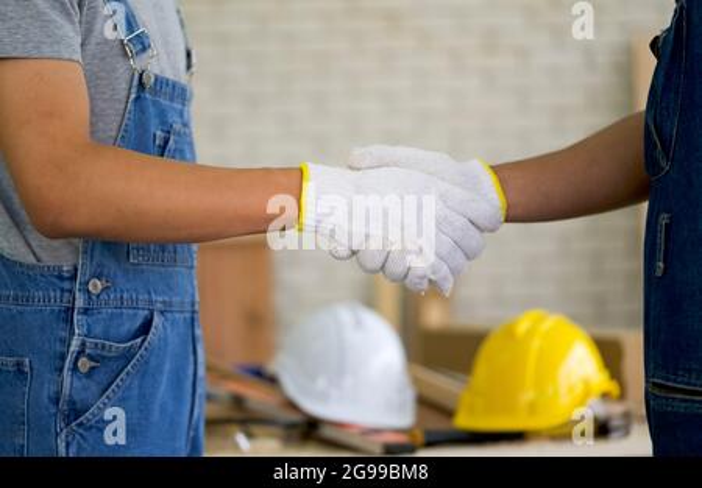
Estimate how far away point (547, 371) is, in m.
2.71
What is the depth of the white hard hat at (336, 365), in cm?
290.8
